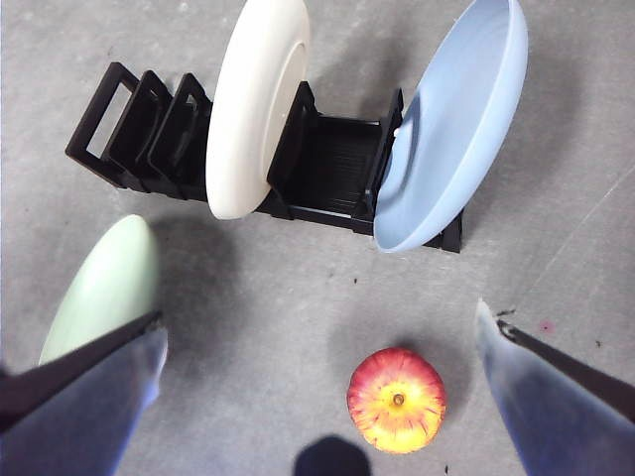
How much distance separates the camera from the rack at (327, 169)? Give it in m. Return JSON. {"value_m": 0.453}
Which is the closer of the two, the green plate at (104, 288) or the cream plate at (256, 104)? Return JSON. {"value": "cream plate"}
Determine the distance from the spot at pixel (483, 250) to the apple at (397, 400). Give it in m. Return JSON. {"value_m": 0.155}
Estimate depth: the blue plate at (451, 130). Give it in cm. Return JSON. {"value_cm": 35.8}
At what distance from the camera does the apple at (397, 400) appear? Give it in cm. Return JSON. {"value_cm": 30.6}
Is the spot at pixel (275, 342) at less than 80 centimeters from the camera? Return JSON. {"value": true}
